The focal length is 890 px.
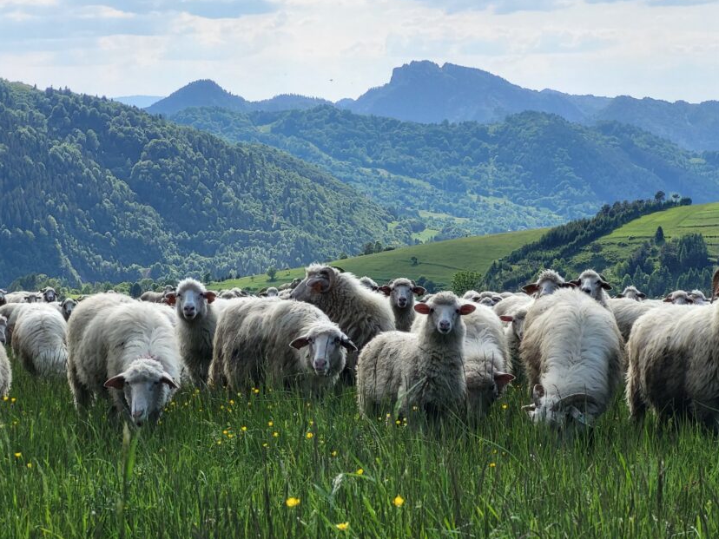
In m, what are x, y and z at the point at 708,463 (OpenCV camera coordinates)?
(2.30, 1.28, 5.90)

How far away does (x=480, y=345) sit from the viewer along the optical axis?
9.95 meters

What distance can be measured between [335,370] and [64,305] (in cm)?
1656

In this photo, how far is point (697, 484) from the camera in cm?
497

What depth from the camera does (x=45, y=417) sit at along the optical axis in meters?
8.06

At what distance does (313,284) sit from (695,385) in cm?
546

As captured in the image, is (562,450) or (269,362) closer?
(562,450)

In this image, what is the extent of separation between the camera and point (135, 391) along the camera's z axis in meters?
8.03

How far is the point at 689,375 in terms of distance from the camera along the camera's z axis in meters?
8.25

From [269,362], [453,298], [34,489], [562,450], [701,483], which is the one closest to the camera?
[701,483]

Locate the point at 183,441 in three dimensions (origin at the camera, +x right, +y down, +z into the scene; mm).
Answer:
(-1380, 1350, 6904)

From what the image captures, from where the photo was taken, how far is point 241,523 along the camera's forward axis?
393cm

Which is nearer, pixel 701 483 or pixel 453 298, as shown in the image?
pixel 701 483

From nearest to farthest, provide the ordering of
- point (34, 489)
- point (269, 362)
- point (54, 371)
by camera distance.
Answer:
point (34, 489) < point (269, 362) < point (54, 371)

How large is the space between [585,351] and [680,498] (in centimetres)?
467

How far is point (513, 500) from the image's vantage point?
4.04 m

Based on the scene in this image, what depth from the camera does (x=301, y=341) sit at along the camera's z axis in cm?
967

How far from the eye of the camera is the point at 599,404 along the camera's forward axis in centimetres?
821

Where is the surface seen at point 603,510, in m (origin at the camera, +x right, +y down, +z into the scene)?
(1.04, 1.03, 3.81)

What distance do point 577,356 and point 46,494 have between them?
564 centimetres

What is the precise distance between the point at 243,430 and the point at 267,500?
390 centimetres

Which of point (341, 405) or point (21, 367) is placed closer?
point (341, 405)

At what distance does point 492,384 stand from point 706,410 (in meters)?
1.95
